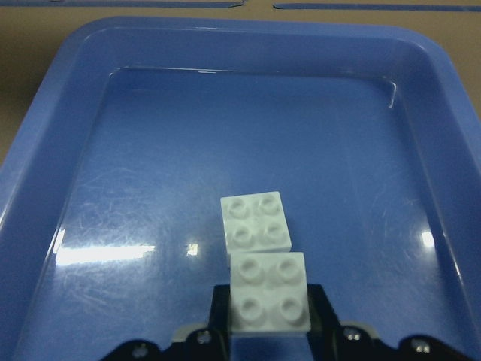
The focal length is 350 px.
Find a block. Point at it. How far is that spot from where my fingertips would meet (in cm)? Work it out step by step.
Where the fingertips would meet: pixel (267, 306), depth: about 16.0 cm
Block: pixel (269, 304), depth: about 14.3 cm
Forward = object depth - fingertip depth = 14.3 - 16.0 = -1.7 cm
Right of the fingertips: about -0.1 cm
Down from the fingertips: about -0.7 cm
Straight-line distance = sqrt(forward^2 + right^2 + down^2) = sqrt((-1.7)^2 + (-0.1)^2 + (-0.7)^2) = 1.8 cm
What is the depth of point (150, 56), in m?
0.262
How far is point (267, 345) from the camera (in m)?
0.164
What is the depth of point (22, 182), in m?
0.176
